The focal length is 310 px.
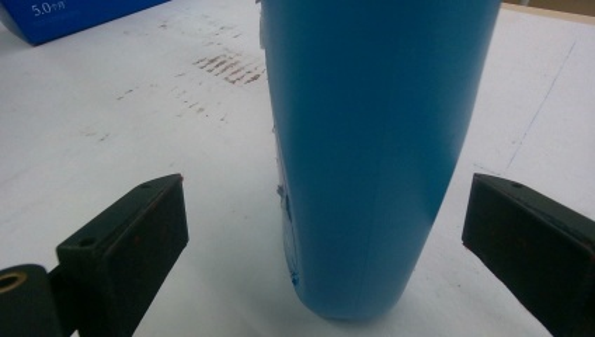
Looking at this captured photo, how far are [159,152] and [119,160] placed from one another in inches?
1.22

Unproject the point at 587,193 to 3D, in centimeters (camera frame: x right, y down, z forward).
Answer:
(17.8, 1.5, 18.6)

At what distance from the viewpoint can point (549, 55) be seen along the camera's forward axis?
0.949 ft

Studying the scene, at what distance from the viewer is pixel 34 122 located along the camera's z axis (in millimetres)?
288

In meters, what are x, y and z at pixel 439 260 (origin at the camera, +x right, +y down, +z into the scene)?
(0.079, 0.051, 0.168)

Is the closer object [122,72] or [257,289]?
[257,289]

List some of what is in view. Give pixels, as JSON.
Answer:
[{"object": "bottle", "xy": [372, 153]}]

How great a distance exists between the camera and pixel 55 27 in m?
0.399

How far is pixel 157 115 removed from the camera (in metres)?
0.277

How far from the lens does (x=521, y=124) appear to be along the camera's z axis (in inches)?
9.13

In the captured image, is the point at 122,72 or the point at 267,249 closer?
the point at 267,249

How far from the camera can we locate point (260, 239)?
0.606 ft

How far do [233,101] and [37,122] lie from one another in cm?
18.9

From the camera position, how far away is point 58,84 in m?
0.332

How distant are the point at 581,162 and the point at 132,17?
539 mm

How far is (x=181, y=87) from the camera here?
306mm

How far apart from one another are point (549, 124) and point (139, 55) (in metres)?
0.414
